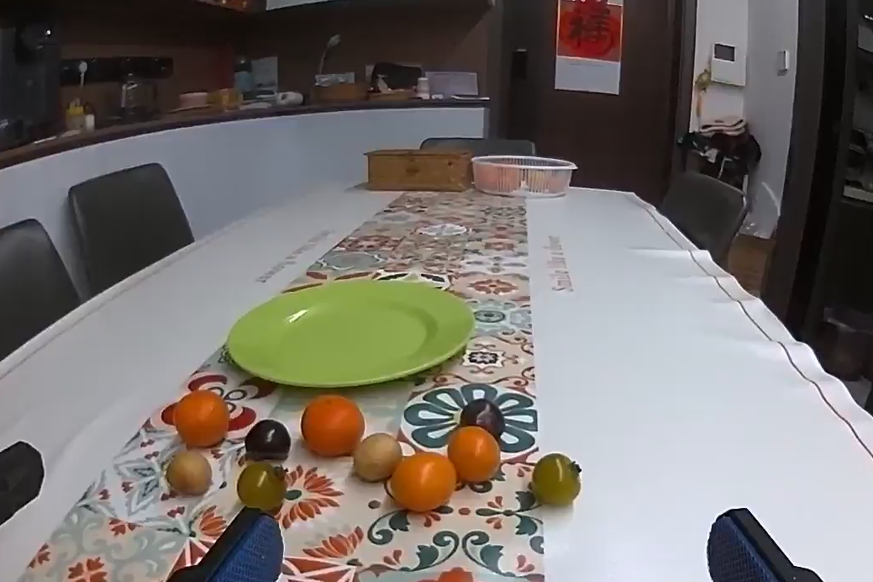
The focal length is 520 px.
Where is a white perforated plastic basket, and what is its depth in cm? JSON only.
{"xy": [499, 174], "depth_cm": 118.9}
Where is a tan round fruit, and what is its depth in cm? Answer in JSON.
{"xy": [378, 455], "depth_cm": 28.3}
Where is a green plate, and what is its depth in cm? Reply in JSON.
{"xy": [341, 334], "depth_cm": 45.5}
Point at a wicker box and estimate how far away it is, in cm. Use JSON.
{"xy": [392, 171], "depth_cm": 121.1}
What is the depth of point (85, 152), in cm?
90.6
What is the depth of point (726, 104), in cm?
214.7
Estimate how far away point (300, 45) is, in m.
2.085
